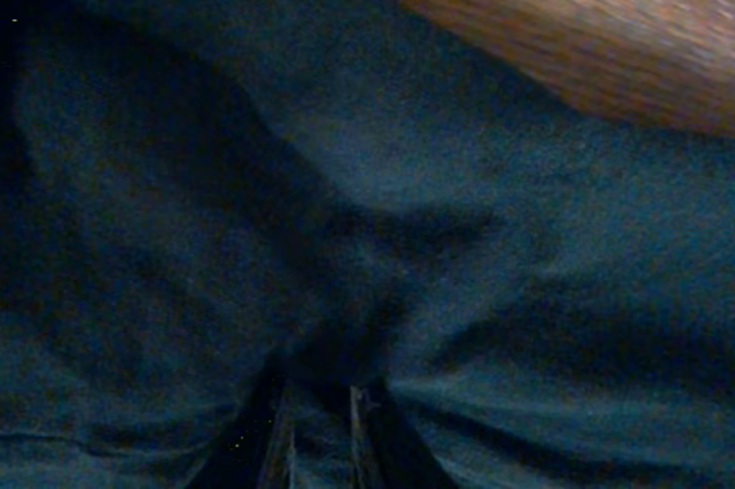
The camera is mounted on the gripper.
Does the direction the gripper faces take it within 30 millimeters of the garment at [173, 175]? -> No
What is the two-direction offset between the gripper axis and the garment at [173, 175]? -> The gripper should go 26 millimeters to the left and 37 millimeters up.
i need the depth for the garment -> Somewhere near 92 millimeters.
